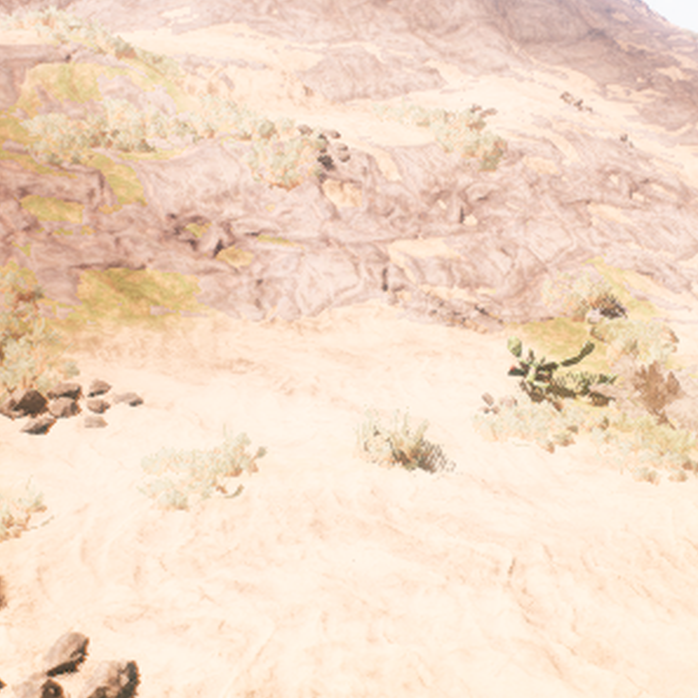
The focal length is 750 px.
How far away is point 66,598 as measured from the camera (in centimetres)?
348

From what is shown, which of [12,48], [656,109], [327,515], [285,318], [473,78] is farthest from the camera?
[656,109]

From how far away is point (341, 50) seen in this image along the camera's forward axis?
12667 mm

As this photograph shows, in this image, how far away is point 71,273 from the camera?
6979mm

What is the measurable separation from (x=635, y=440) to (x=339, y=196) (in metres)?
4.61

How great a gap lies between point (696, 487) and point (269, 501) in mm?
3017

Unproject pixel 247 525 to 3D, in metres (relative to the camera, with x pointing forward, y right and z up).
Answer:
(4.16, -0.52, -0.97)

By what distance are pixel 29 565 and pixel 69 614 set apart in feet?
1.47

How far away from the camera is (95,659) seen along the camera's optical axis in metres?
3.11

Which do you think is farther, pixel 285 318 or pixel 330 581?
pixel 285 318

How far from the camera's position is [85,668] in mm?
3070

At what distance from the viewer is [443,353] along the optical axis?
7077 mm

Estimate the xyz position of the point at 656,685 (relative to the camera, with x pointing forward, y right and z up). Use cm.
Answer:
(310, 136, -148)

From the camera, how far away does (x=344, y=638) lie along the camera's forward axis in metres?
3.30

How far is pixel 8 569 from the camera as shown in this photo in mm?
3660

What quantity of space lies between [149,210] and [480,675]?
5968 mm

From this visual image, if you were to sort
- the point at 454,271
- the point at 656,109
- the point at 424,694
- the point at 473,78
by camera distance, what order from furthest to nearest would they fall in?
the point at 656,109 → the point at 473,78 → the point at 454,271 → the point at 424,694

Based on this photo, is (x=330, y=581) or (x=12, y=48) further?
(x=12, y=48)

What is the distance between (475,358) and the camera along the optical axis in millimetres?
7090

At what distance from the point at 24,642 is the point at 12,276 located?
398 centimetres

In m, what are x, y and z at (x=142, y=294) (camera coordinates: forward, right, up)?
(7.06, -1.79, 0.47)

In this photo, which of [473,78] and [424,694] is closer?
[424,694]

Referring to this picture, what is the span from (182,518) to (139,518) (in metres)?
0.21
